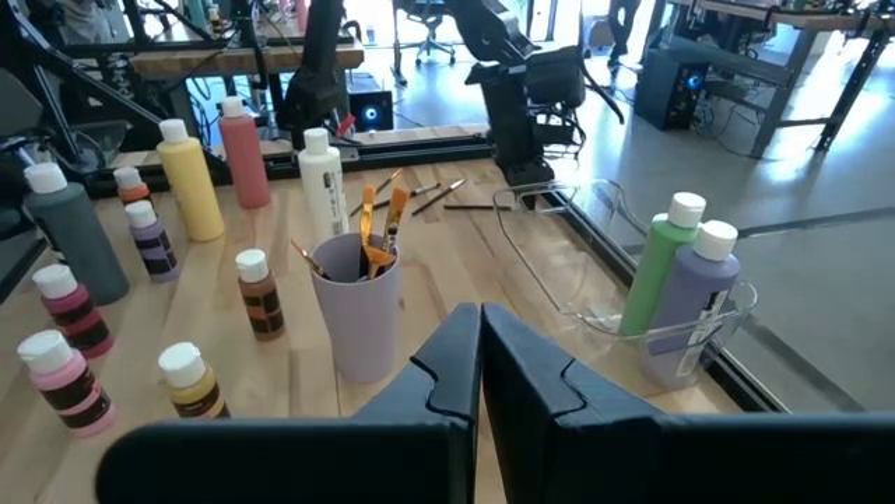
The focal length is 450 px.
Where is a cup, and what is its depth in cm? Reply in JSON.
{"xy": [358, 303], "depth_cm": 37.8}
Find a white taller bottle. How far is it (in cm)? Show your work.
Pixel: (318, 158)
Opposite edges: (306, 188), (341, 181)
Apparent size = √((341 - 306)² + (188 - 181)²) = 36 px
Physical size ≈ 4.3 cm
Depth = focal length × physical size / apparent size = 450 × 4.3 / 36 = 53.8 cm
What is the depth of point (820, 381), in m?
1.466
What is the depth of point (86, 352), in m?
0.447
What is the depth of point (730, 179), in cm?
263.7
